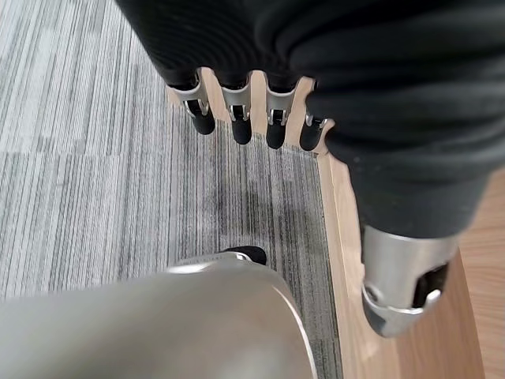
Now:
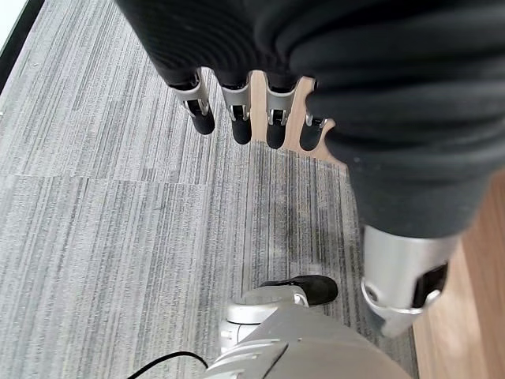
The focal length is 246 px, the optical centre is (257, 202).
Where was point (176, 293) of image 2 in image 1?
[88, 278]
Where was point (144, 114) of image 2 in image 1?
[37, 72]
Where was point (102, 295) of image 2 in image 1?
out of view
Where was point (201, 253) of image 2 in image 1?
[117, 233]
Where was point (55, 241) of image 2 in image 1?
out of view
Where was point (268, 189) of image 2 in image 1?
[195, 161]
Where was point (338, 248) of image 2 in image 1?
[268, 218]
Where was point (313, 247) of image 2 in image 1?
[244, 219]
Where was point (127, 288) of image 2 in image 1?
[25, 277]
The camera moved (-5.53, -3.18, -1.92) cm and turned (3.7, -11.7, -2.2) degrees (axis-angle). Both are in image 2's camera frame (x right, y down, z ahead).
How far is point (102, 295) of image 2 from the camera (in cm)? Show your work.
Same point in image 1: out of view, so can't triangulate
Depth ≈ 58.7 cm
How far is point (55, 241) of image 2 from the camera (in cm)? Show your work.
Same point in image 1: out of view, so can't triangulate
Depth ≈ 62.8 cm
